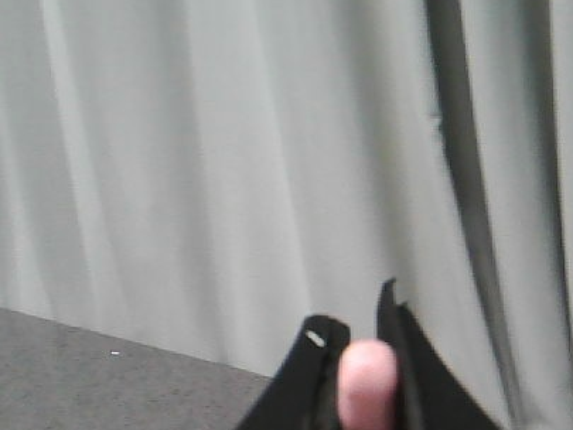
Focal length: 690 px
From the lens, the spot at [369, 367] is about 9 cm away.
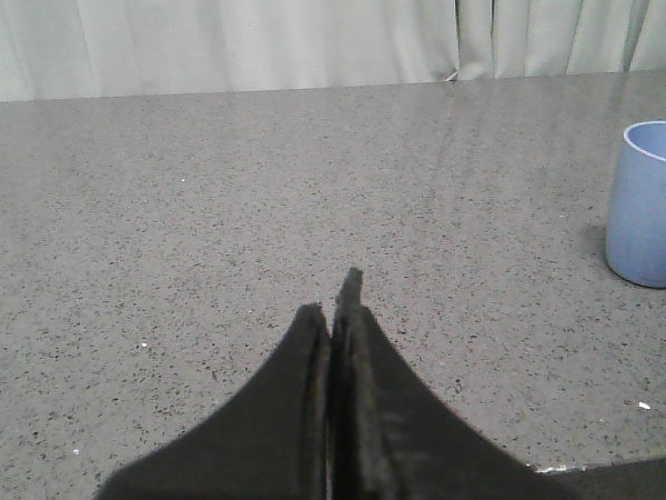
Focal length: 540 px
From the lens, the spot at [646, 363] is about 35 cm away.
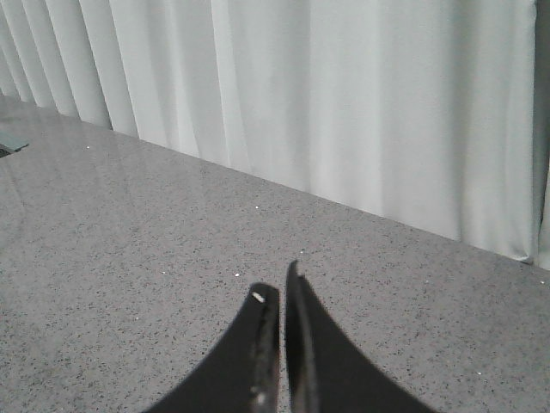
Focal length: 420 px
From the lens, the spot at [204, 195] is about 75 cm away.
